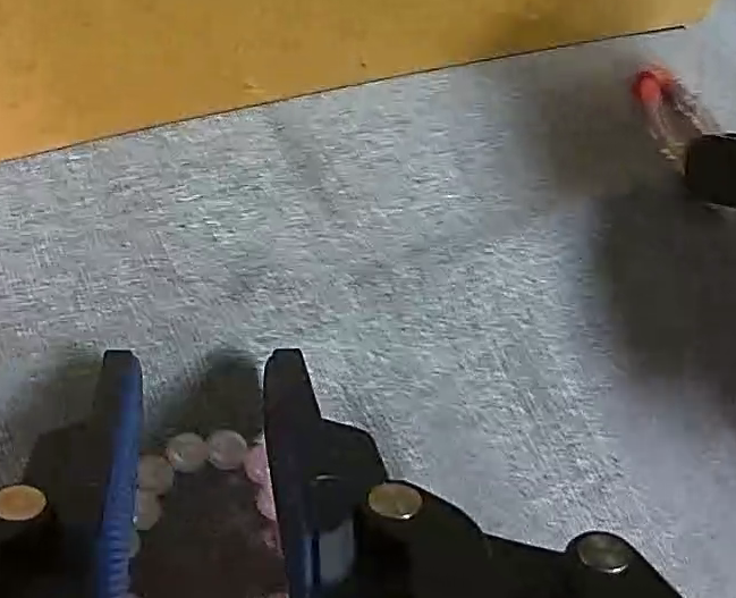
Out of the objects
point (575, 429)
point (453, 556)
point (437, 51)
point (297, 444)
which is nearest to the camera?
point (453, 556)

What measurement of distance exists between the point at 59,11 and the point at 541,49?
161mm

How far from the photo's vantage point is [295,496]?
0.090 metres

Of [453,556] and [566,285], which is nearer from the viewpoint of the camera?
[453,556]

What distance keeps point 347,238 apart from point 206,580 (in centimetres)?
8.3

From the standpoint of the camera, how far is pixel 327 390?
0.144 m

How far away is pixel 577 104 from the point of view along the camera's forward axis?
21.2 cm

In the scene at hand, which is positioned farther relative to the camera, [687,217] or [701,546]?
[687,217]

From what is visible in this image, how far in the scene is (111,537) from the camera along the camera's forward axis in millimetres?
78

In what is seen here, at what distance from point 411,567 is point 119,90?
4.70 inches

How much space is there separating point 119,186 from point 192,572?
0.088 metres

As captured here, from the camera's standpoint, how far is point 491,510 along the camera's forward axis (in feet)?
0.466

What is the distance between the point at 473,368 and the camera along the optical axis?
0.157 meters

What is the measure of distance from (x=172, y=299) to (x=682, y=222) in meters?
0.153

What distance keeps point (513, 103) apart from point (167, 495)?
0.147 meters

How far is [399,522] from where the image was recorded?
8.3 cm

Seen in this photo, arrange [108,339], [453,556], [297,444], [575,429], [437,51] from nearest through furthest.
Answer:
[453,556]
[297,444]
[108,339]
[575,429]
[437,51]

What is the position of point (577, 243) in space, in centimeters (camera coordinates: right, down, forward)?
(5.8, -1.3, 18.3)

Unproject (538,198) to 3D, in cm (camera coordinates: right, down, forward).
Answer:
(4.8, -2.6, 18.7)

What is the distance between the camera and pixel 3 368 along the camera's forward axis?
12.5 centimetres

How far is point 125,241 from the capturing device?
0.479 feet

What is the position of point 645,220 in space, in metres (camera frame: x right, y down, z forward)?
(0.084, -0.020, 0.196)
